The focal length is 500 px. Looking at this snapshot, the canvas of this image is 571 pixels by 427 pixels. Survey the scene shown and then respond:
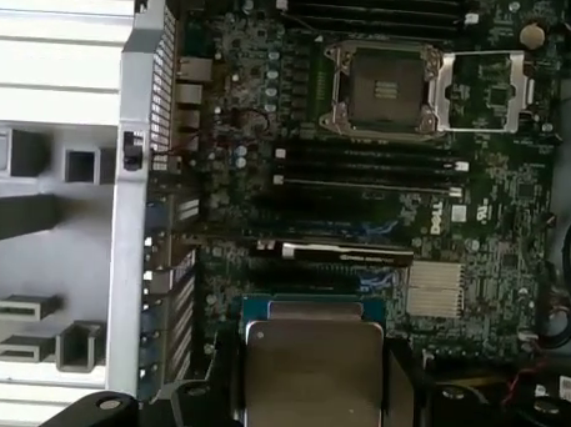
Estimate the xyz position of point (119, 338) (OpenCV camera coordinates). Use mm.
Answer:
(-86, 65, 254)

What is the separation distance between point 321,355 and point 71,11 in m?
0.383

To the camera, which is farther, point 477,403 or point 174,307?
point 174,307

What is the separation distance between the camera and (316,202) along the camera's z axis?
15.80 inches

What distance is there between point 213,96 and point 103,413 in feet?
1.053

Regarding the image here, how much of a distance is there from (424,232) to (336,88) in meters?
0.138

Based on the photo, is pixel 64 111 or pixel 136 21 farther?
pixel 64 111

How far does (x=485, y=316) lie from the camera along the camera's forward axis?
0.413 metres

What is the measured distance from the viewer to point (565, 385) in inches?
14.95

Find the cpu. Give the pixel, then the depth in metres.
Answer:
[311,380], 0.156 metres

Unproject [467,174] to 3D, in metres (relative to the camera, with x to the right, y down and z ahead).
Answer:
(0.148, -0.032, 0.403)

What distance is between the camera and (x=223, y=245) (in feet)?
1.323

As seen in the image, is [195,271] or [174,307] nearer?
[174,307]

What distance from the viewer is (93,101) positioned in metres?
0.414

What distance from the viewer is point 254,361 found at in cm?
15.6

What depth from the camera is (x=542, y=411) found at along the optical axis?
0.359ft

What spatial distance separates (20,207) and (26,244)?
0.064m

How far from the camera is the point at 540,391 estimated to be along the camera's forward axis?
0.377 meters
